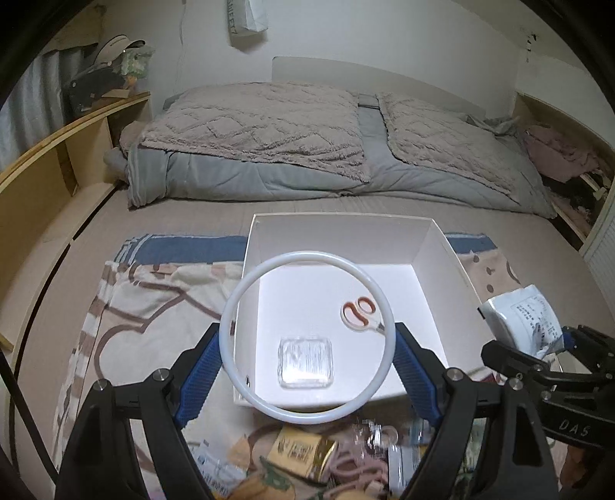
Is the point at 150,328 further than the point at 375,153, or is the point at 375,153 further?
the point at 375,153

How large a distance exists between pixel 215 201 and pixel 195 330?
39.8 cm

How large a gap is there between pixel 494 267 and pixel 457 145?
50.3cm

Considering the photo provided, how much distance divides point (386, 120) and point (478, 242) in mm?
564

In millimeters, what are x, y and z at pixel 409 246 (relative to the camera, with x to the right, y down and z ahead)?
(194, -32, 411)

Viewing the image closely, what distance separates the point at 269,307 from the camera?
37.1cm

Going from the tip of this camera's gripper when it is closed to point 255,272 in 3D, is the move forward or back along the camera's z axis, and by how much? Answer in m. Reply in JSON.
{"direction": "back", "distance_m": 0.018}

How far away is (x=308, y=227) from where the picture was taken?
1.204 ft

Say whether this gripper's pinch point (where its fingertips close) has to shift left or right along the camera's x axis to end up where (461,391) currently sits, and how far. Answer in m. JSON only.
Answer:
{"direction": "right", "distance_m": 0.052}

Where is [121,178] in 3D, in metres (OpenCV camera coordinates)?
(-0.612, -0.284, 0.570)

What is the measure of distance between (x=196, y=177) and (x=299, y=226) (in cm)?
38.2

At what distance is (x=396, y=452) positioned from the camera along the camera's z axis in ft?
0.622

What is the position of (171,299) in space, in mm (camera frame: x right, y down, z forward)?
(-233, 62, 362)

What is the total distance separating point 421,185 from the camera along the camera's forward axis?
2.253ft

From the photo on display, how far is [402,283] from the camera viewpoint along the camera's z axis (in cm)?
41.7

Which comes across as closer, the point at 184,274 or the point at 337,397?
the point at 337,397

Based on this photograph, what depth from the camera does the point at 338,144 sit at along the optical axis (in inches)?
24.52

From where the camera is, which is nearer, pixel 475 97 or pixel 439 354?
pixel 439 354

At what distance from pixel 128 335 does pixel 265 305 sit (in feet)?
0.795

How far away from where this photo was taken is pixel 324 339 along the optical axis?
0.331 meters

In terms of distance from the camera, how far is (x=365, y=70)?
0.729m

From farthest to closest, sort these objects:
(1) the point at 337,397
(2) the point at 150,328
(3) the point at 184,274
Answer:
(3) the point at 184,274 > (2) the point at 150,328 > (1) the point at 337,397

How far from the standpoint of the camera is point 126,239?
460mm

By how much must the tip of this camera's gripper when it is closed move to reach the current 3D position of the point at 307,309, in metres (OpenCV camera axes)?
(0.003, 0.039, 0.241)

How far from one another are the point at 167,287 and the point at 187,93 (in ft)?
2.520

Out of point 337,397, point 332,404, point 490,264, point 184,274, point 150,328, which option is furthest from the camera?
point 490,264

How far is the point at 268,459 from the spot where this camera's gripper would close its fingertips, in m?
0.207
